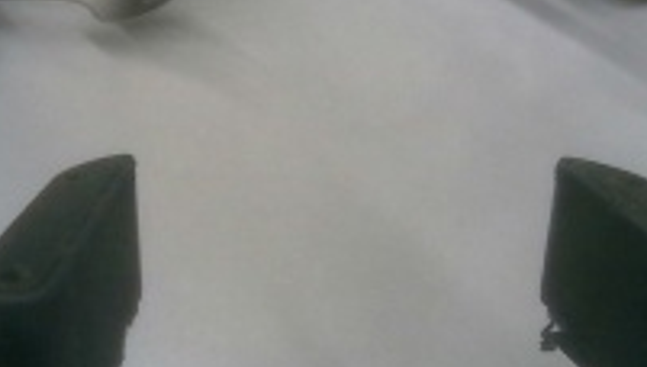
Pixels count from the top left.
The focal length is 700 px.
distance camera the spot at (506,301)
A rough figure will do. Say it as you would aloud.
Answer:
one hundred eighty-nine millimetres
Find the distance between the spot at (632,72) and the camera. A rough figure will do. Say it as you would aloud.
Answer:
two hundred twenty-two millimetres
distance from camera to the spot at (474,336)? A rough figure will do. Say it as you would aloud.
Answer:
one hundred eighty-five millimetres
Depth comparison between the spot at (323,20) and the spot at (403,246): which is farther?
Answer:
the spot at (323,20)
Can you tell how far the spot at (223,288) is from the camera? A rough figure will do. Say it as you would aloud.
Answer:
one hundred ninety-eight millimetres
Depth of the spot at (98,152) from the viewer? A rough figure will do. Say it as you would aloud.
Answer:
two hundred twenty-seven millimetres
